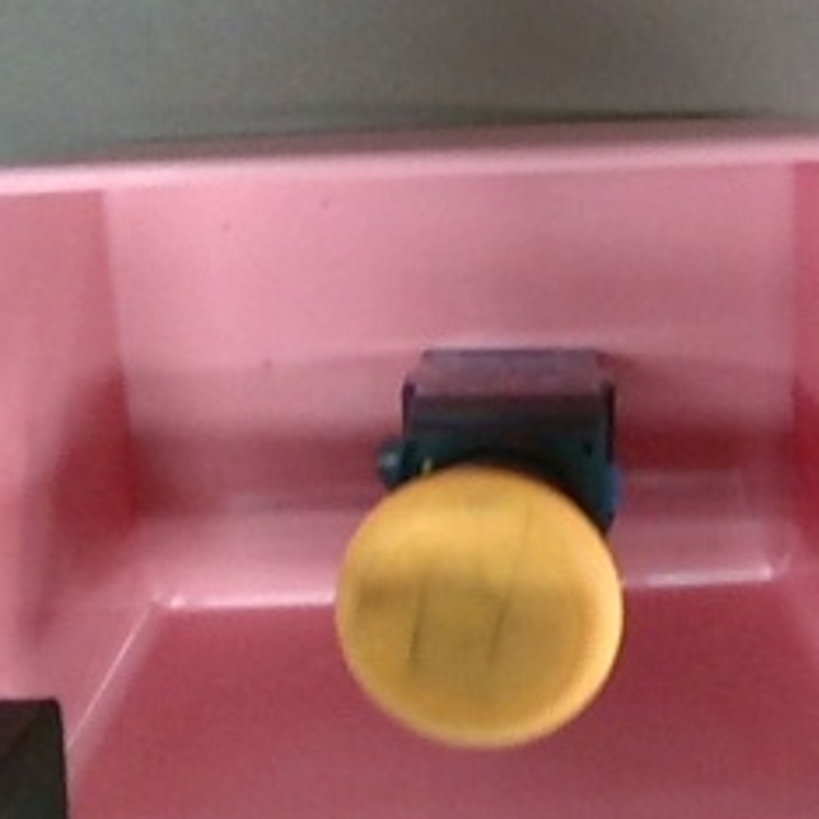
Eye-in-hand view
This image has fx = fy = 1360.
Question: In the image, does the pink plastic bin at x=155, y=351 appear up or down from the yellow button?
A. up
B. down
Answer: A

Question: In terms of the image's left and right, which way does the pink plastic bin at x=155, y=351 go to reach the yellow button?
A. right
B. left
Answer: A

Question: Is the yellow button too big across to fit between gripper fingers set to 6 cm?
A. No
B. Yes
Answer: A

